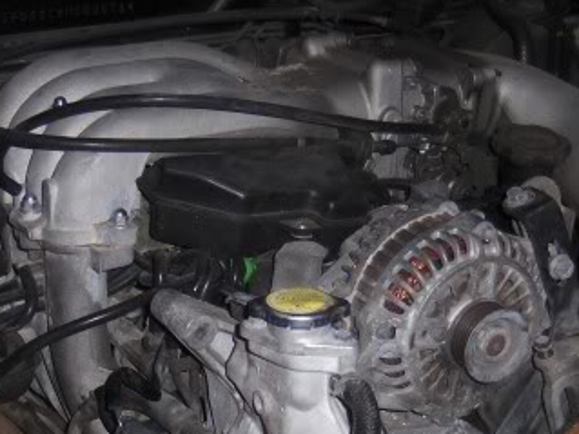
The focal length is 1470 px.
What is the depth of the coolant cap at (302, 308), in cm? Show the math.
Edges: (257, 308), (347, 308)
Physical size ~ 6.1 cm
Apparent size = 347 - 257 = 90 px
Depth = focal length * physical size / apparent size = 1470 * 6.1 / 90 = 99.6 cm
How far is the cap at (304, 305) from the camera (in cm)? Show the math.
Edges: (249, 315), (348, 314)
Physical size ~ 6.8 cm
Apparent size = sqrt((348 - 249)**2 + (315 - 314)**2) = 99 px
Depth = focal length * physical size / apparent size = 1470 * 6.8 / 99 = 101.0 cm
